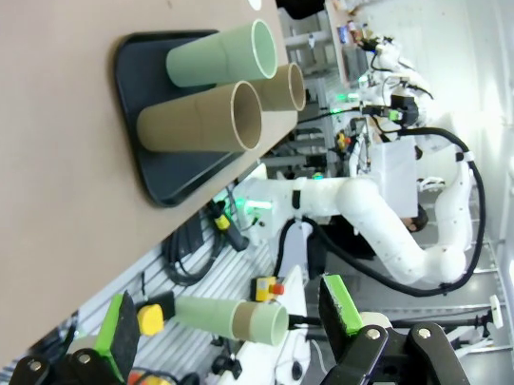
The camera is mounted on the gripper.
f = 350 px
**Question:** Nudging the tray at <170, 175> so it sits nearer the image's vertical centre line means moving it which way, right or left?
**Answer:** Right.

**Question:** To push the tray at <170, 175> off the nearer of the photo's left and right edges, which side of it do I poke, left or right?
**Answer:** Right.

